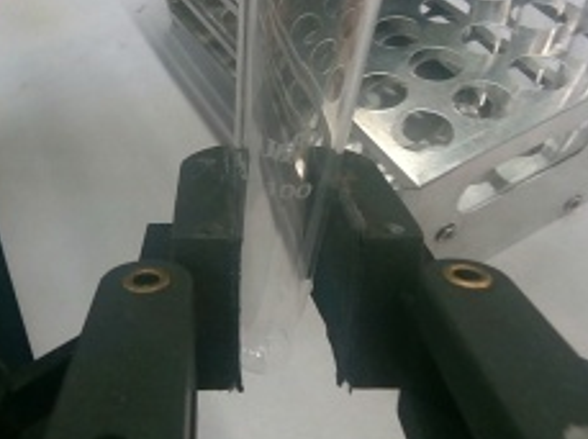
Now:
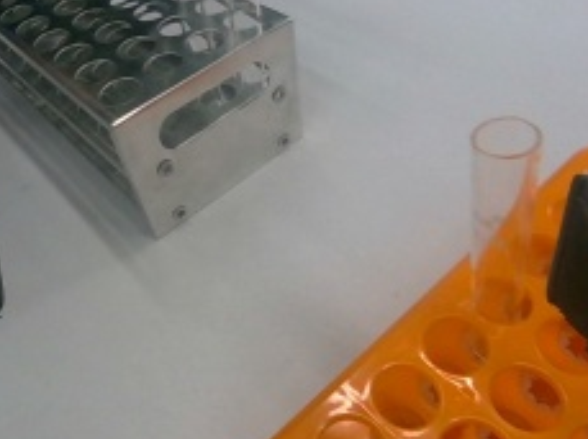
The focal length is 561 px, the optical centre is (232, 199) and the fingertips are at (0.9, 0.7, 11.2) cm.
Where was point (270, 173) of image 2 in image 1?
[548, 241]
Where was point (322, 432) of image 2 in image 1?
out of view
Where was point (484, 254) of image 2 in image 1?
out of view
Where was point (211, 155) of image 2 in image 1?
[496, 219]
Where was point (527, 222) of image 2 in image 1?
out of view
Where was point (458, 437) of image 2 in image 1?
out of view
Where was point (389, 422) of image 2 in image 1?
out of view
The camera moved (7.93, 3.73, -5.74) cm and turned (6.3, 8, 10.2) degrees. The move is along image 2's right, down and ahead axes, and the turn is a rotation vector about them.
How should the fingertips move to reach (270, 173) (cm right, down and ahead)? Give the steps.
In image 1: (548, 241)
Lens distortion: small
Without the rotation = (548, 241) rotated by (-6.3, -8, -10.2) degrees = (462, 252)
Shift in x = 462 - 270 = 192 px
Pixels from centre = 462 - 232 = 230 px
Depth = (focal length · move right - pixels from centre · move ahead) / shift = (561 · 7.93 - 230 · (-5.74)) / 192 = (4448.73 - (-1320.2)) / 192 = 5768.93 / 192 = 30.0 cm
Right of the camera = (x - centre x) · depth / focal length = (270 - 232) · 30.0 / 561 = 2.0 cm
Down from the camera = (y - centre y) · depth / focal length = (173 - 199) · 30.0 / 561 = -1.4 cm
Offset = (right, down, depth) - fingertips = (2.0, -1.4, 30.0) - (0.9, 0.7, 11.2) = (1.1, -2.1, 18.8) cm
Between the fingers? no
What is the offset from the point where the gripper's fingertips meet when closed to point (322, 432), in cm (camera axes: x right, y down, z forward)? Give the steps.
In image 1: out of view, so can't triangulate
Depth by eye ≈ 15.5 cm
Right of the camera = (x - centre x) · depth / focal length = (322 - 232) · 15.5 / 561 = 2.5 cm
Down from the camera = (y - centre y) · depth / focal length = (432 - 199) · 15.5 / 561 = 6.4 cm
Offset = (right, down, depth) - fingertips = (2.5, 6.4, 15.5) - (0.9, 0.7, 11.2) = (1.6, 5.7, 4.3) cm
Between the fingers? no
